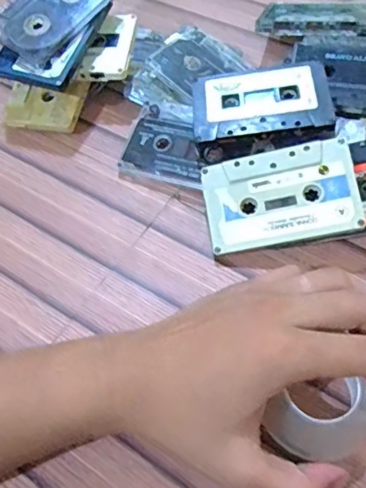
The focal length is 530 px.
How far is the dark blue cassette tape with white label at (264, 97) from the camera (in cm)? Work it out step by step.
Edges: (193, 113), (329, 92)
Real size ≈ 10.3 cm
Size in pixels = √((329 - 193)² + (113 - 92)²) = 138 px
Distance from the camera = focal length × real size / size in pixels = 530 × 10.3 / 138 = 39.6 cm
